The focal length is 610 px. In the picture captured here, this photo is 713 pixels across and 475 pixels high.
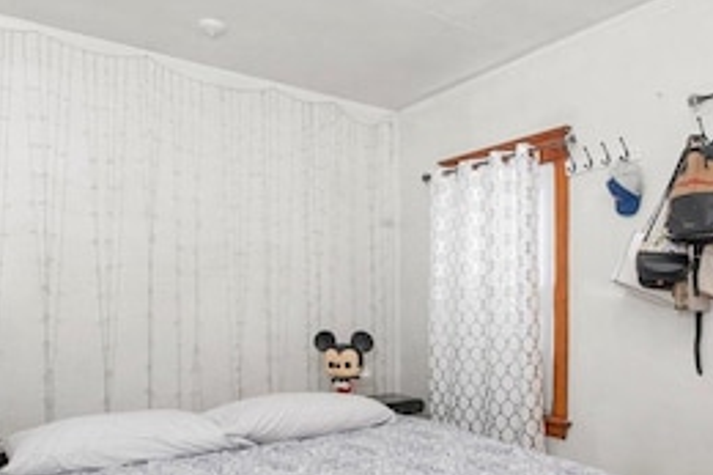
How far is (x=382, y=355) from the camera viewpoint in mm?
4079

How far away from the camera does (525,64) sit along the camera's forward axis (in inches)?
131

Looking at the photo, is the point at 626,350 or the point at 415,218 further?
the point at 415,218

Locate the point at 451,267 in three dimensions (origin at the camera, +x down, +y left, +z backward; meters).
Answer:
(0.20, -0.60, -3.55)

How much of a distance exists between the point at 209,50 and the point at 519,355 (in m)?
2.25

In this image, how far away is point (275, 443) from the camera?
2720 mm

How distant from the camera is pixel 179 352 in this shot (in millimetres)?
3410

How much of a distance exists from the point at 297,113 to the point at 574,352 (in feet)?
7.20

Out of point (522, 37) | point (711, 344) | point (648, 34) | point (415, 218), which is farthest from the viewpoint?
point (415, 218)

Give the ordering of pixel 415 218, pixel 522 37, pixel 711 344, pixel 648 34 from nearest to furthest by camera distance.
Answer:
1. pixel 711 344
2. pixel 648 34
3. pixel 522 37
4. pixel 415 218

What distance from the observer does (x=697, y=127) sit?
2387 mm

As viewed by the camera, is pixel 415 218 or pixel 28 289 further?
pixel 415 218

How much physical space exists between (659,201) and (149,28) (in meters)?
2.52

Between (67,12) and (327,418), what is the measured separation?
7.16ft

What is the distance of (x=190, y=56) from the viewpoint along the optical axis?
3.57 meters

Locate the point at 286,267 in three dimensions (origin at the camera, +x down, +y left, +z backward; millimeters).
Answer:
(216, 364, -3777)

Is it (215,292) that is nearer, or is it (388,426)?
(388,426)

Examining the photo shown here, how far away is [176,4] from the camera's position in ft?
9.80

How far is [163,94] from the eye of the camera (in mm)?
3552

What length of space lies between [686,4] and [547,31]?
692 millimetres

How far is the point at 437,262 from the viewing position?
364cm

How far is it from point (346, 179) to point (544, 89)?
1414mm

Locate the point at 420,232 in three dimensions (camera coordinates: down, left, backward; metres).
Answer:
(-0.01, -0.47, -4.00)
